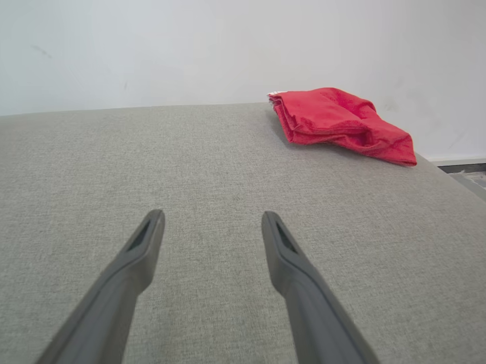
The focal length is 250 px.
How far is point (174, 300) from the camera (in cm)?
15.8
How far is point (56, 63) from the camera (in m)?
0.543
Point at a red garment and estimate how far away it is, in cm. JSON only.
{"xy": [325, 115], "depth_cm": 29.3}
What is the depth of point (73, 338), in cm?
5.4
